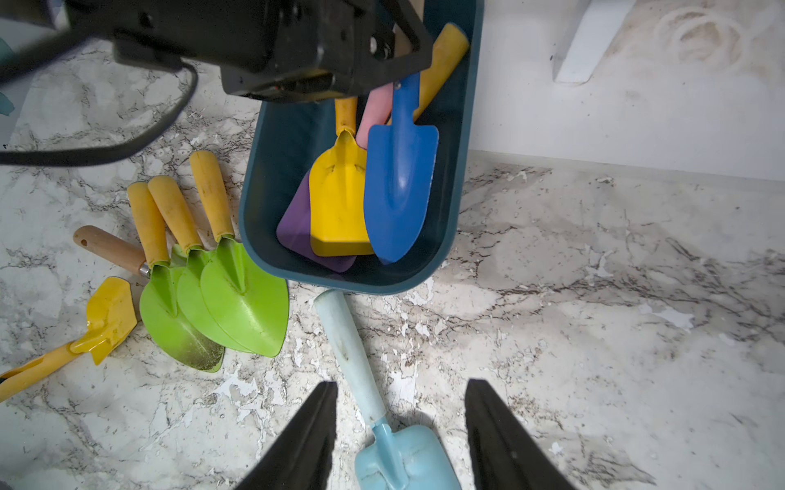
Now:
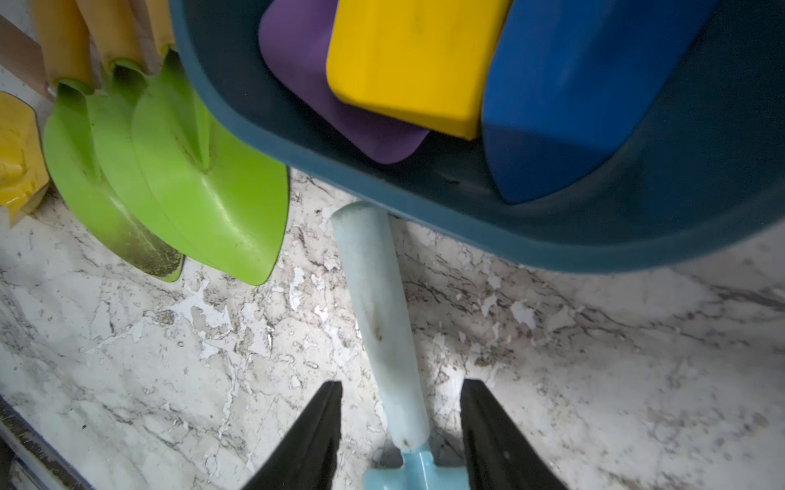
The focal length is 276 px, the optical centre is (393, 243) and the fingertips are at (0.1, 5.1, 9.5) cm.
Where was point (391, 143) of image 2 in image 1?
[342, 263]
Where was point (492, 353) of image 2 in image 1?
[412, 356]
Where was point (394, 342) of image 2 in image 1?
[356, 360]
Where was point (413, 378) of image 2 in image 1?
[369, 379]
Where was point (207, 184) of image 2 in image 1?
[243, 301]
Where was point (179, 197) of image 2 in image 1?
[226, 312]
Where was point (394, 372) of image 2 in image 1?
[357, 377]
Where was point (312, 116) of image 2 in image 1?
[303, 258]
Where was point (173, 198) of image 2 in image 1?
[223, 314]
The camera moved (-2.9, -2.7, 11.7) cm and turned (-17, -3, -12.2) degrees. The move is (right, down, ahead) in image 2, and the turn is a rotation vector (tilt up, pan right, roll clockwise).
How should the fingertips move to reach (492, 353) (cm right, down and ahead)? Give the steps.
Same point in image 1: (412, 356)
Lens distortion: small
Without the rotation = (412, 356) rotated by (17, 3, 12.2) degrees = (410, 272)
Shift in x = 410 − 492 = -82 px
Pixels from centre = 410 − 393 = 17 px
Depth = (focal length × move right − pixels from centre × move ahead) / shift = (276 × (-2.9) − 17 × 11.7) / (-82) = (-800.4 − 198.9) / (-82) = -999.3 / (-82) = 12.2 cm
Right of the camera ≈ 4.4 cm
Down from the camera ≈ 4.5 cm
Offset = (right, down, depth) − fingertips = (4.4, 4.5, 12.2) − (0.1, 5.1, 9.5) = (4.3, -0.6, 2.7) cm
If I closed now, would that point be between the fingertips? no
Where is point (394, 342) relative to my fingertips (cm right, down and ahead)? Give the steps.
Same point in image 1: (356, 360)
Lens distortion: small, but non-square pixels can throw off triangulation
Depth ≈ 11.6 cm
Right of the camera ≈ 0.0 cm
Down from the camera ≈ 3.9 cm
Offset = (right, down, depth) − fingertips = (0.0, 3.9, 11.6) − (0.1, 5.1, 9.5) = (-0.1, -1.2, 2.1) cm
If I closed now, would that point be between the fingertips? no
